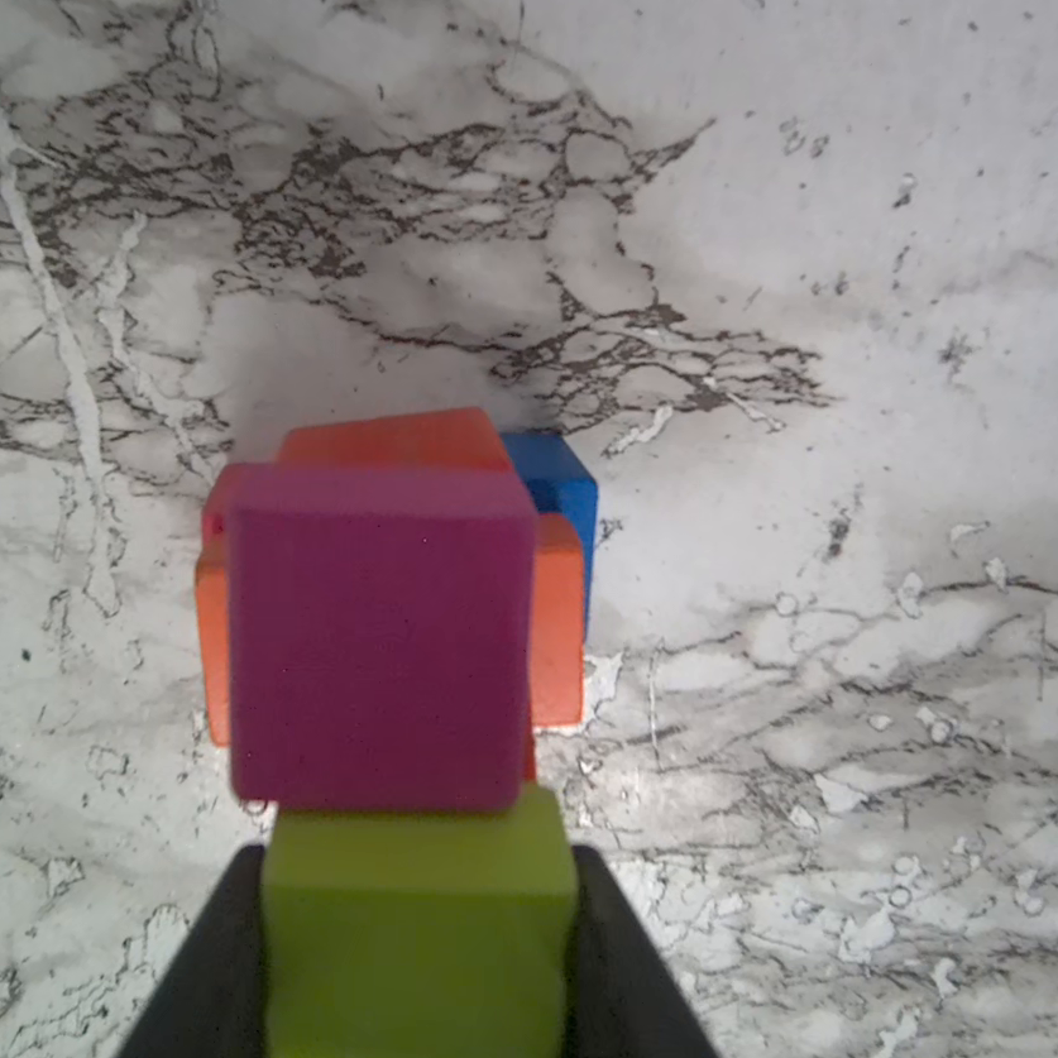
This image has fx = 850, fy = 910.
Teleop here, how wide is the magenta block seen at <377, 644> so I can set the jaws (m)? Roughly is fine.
0.03 m
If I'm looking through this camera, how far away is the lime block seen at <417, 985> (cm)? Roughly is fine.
8 cm
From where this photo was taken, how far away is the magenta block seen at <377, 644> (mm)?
83 mm
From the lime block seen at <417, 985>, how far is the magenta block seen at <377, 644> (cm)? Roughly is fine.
3 cm
